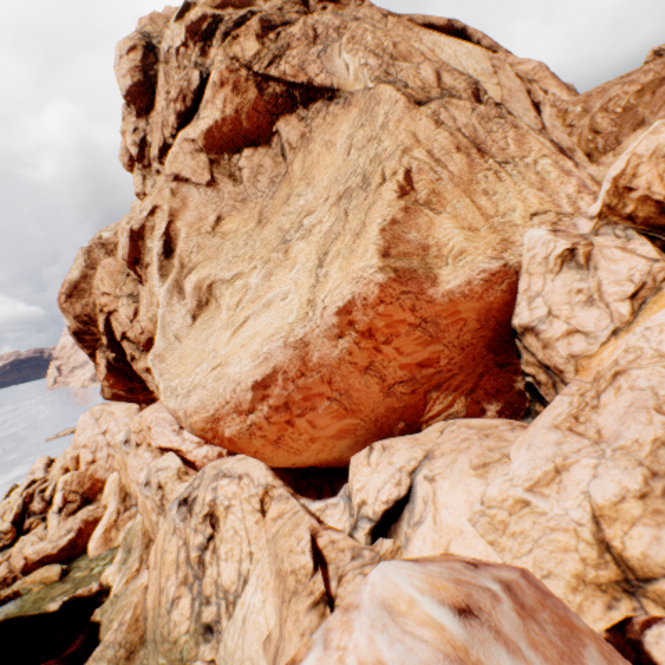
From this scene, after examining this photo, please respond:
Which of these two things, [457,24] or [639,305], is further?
[457,24]

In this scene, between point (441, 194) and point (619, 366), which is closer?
point (619, 366)

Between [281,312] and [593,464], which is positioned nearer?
[593,464]

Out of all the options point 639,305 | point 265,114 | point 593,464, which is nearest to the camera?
point 593,464

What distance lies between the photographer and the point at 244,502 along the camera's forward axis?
14.7 m

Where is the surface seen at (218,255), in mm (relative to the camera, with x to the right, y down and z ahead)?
(-4228, -2843, 15736)

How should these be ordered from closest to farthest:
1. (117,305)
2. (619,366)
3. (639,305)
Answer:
(619,366) < (639,305) < (117,305)

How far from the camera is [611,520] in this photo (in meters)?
7.45

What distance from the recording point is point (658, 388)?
8.45 m

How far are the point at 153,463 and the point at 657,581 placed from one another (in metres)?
28.9

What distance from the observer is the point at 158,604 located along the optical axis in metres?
15.5

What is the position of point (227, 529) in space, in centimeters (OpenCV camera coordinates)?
(-340, 622, 1452)

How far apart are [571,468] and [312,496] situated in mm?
8193

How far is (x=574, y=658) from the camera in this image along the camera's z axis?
13.0 feet

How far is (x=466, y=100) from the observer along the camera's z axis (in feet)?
60.5

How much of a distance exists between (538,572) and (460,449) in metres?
3.42

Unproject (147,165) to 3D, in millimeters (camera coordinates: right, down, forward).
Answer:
(-9657, -8693, 21620)

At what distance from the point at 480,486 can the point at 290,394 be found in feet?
17.4

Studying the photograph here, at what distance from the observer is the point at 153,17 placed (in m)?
23.1

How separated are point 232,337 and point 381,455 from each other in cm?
552

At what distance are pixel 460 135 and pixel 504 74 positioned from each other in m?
7.83

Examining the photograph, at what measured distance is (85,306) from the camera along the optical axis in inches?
1283

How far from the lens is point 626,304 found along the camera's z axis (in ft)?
37.2
